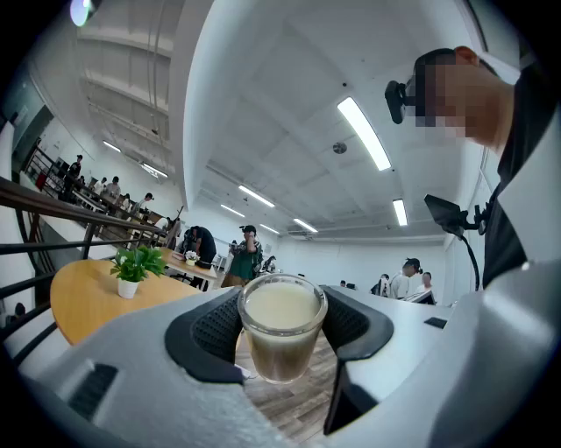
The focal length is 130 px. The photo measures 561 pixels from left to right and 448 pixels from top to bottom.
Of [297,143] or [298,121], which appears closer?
[298,121]

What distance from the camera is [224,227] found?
20.986ft

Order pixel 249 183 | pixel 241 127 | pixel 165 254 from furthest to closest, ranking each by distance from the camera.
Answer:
pixel 249 183 → pixel 241 127 → pixel 165 254

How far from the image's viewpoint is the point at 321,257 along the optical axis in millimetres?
5711

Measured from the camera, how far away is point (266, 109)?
2.174 metres

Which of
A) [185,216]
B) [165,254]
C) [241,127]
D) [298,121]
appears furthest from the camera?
[185,216]

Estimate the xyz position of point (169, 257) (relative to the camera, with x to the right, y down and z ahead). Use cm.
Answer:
(-155.7, 51.1, 150.7)

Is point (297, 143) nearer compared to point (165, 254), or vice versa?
point (165, 254)

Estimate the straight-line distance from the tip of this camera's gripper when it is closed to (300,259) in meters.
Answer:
6.723

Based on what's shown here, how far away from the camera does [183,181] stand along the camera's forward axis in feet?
8.051

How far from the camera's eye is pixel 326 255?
5.592 metres

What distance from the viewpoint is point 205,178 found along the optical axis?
4.919 m

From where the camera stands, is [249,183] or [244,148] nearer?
[244,148]

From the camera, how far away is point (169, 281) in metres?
0.818

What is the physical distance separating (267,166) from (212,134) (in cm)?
175.4

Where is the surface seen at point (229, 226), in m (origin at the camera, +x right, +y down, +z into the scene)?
(-2.629, 0.243, 6.526)

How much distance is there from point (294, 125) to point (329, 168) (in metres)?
1.393

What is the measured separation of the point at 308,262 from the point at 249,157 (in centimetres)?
508.8

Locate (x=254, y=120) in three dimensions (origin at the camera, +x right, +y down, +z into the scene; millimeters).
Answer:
(-563, -2211, 2445)

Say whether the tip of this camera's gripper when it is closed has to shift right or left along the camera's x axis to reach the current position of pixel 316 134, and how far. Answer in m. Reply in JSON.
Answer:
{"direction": "right", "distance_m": 0.735}

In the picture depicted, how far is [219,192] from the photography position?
5.757 metres

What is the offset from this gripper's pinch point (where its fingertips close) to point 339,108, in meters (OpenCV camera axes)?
(0.650, -1.321, 1.021)

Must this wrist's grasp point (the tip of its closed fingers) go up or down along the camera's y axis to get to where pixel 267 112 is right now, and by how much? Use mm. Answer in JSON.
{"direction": "up", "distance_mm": 2266}

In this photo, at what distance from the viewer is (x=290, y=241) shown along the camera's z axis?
6.999 meters

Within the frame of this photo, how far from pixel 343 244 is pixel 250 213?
4.714 metres

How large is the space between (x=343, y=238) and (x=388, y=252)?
1758mm

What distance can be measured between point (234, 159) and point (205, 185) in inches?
102.11
